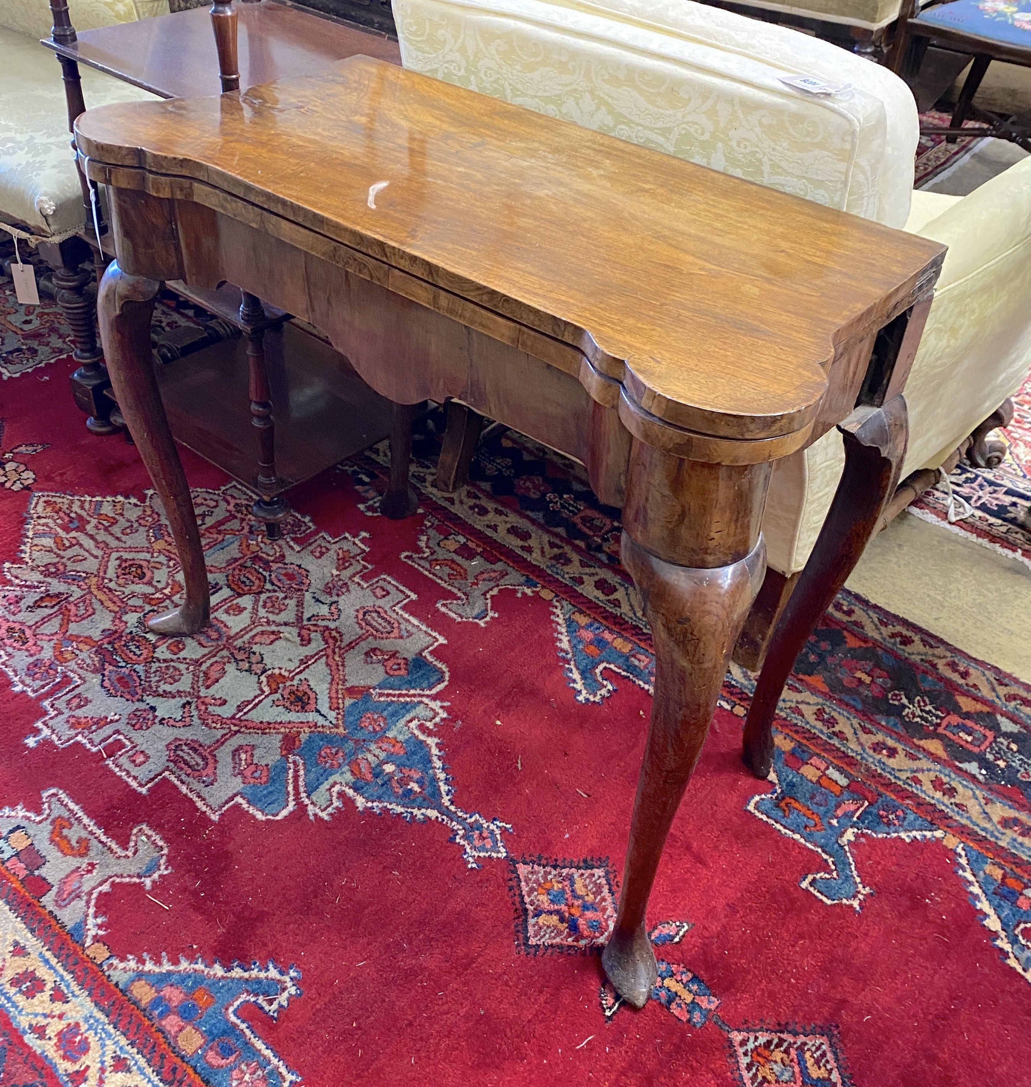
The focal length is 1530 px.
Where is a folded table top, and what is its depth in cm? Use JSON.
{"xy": [551, 233], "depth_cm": 150.4}
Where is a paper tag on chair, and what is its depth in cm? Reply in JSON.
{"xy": [815, 85], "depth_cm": 161.8}
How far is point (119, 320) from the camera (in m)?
1.828
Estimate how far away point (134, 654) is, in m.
2.158
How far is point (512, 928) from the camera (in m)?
1.821
